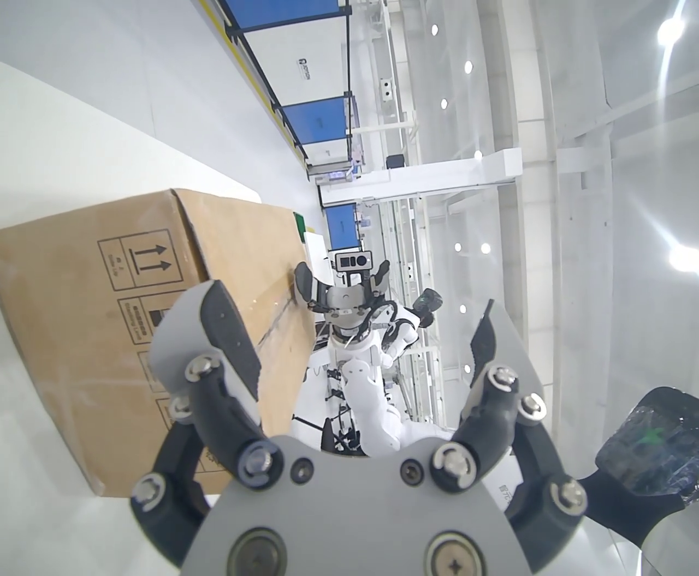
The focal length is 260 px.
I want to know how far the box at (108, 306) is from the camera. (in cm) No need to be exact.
17 centimetres.

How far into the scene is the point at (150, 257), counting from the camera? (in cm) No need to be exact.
16 centimetres.

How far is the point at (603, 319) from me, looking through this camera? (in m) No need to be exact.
3.81 metres.

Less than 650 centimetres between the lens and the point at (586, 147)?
Yes.

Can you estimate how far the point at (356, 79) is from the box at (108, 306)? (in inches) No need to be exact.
259 inches.

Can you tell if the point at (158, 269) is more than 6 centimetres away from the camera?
Yes.

